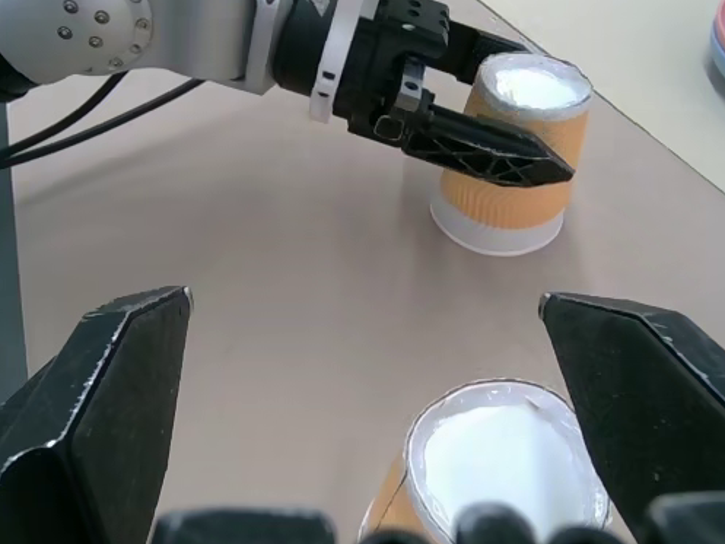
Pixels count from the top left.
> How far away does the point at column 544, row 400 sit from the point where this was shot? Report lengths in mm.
The camera is 163 mm from the point at column 544, row 400.
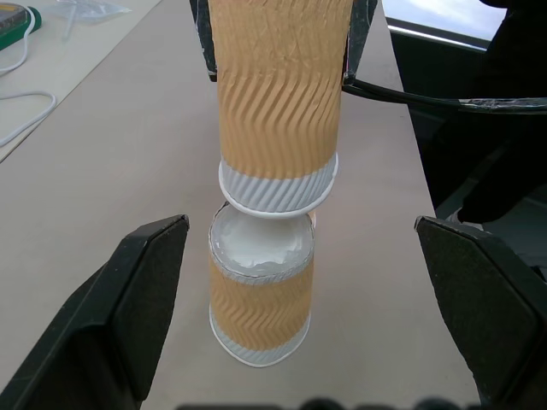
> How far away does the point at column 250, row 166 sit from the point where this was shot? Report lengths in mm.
The camera is 116 mm from the point at column 250, row 166.
